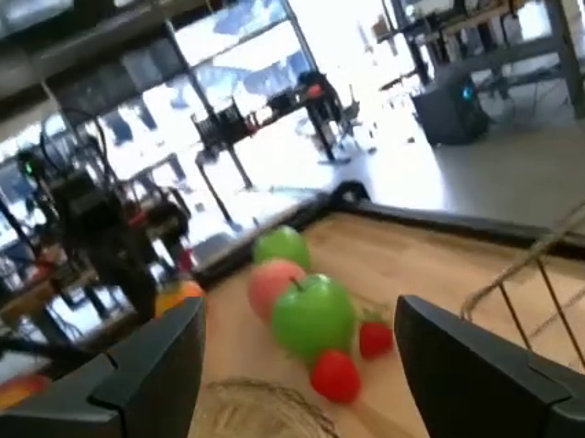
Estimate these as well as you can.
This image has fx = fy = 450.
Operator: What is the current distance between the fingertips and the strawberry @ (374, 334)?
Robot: About 32.1 cm.
